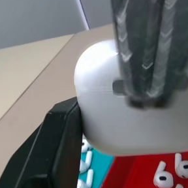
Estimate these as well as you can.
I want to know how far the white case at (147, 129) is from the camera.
86 millimetres
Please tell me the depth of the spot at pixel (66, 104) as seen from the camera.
91 millimetres
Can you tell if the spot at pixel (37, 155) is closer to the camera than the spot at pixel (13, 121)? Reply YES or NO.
YES
